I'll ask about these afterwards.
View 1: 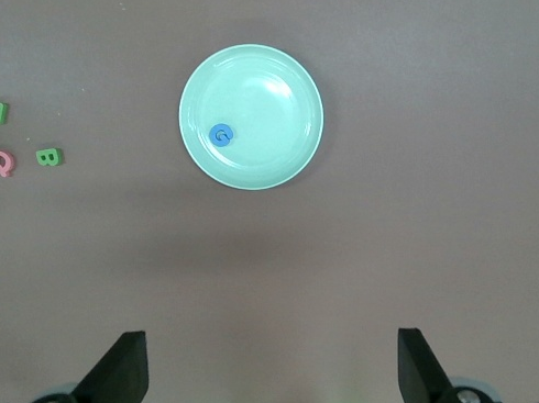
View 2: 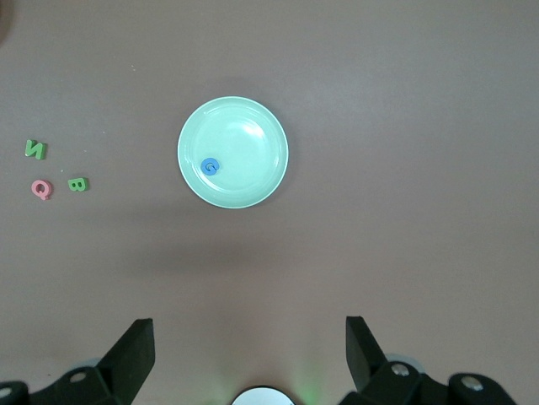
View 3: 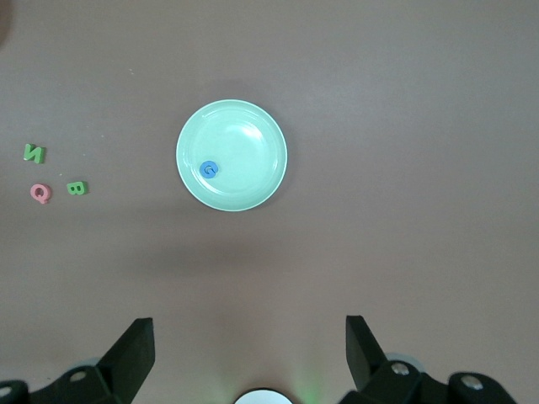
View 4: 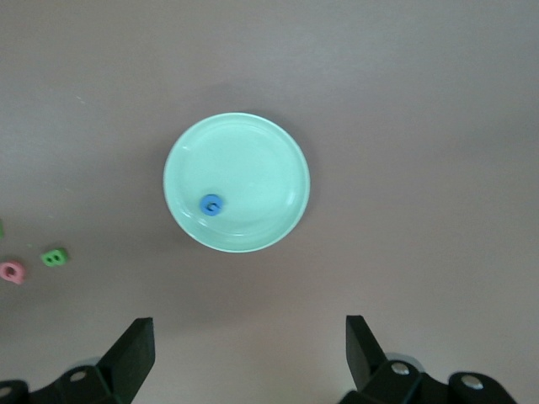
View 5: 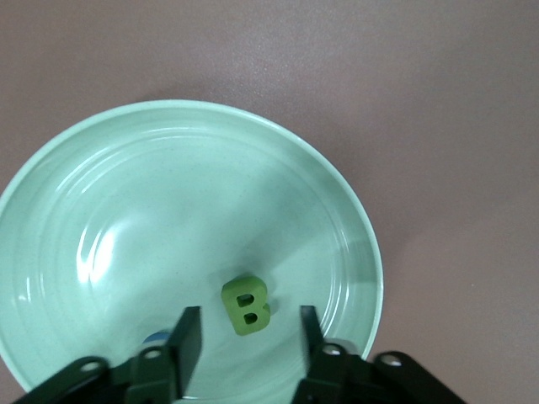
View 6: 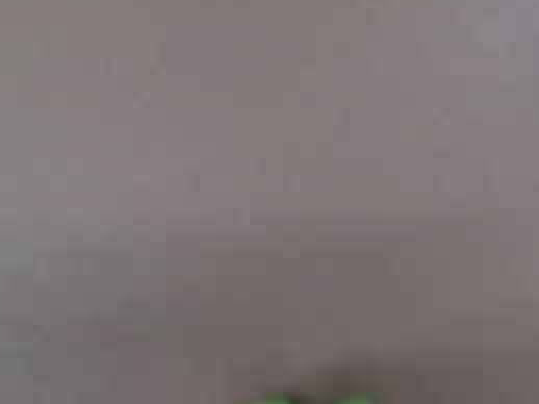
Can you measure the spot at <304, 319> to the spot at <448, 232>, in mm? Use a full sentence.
The spot at <448, 232> lies at a distance from the spot at <304, 319> of about 42 mm.
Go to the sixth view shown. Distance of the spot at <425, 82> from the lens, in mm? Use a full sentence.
The camera's distance to the spot at <425, 82> comes out to 194 mm.
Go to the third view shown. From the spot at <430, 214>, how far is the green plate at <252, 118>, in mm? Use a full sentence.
The direct distance between the spot at <430, 214> and the green plate at <252, 118> works out to 379 mm.
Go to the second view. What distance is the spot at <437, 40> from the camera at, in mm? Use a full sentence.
Looking through the camera, the spot at <437, 40> is about 565 mm away.
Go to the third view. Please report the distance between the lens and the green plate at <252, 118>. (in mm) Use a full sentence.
In camera coordinates, the green plate at <252, 118> has a depth of 584 mm.
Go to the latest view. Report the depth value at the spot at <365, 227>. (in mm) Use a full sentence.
The spot at <365, 227> sits 199 mm from the camera.
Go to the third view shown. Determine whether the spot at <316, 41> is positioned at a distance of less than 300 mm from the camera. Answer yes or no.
no
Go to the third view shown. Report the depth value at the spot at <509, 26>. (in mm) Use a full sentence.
The camera is separated from the spot at <509, 26> by 557 mm.
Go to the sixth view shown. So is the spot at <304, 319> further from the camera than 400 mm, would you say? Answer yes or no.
no
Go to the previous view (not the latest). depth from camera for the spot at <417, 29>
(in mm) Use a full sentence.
Measured from the camera, the spot at <417, 29> is 161 mm away.
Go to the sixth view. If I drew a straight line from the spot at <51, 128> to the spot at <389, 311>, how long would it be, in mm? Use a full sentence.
The real-world distance between the spot at <51, 128> and the spot at <389, 311> is approximately 96 mm.
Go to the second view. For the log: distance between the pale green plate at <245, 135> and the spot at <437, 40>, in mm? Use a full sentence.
The segment joining the pale green plate at <245, 135> and the spot at <437, 40> has a length of 377 mm.
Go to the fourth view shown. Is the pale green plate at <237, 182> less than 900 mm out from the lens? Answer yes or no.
yes
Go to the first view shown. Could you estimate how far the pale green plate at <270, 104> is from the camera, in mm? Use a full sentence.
The pale green plate at <270, 104> appears at a camera distance of 595 mm.
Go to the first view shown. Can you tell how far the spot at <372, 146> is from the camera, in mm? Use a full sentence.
The spot at <372, 146> is at a depth of 599 mm.
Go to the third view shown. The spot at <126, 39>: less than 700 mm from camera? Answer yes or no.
yes
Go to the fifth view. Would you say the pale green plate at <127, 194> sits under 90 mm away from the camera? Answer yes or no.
no
